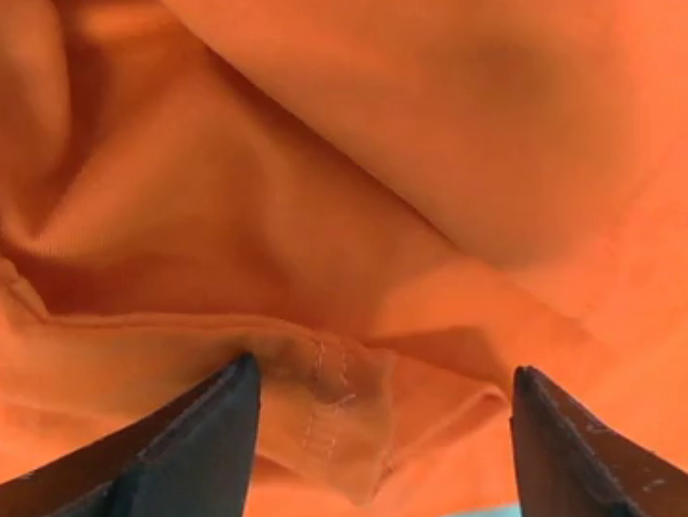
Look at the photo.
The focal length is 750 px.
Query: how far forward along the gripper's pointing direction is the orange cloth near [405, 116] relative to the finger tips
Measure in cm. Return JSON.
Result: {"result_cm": 3.4}
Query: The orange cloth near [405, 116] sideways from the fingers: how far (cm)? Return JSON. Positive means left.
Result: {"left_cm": -0.4}
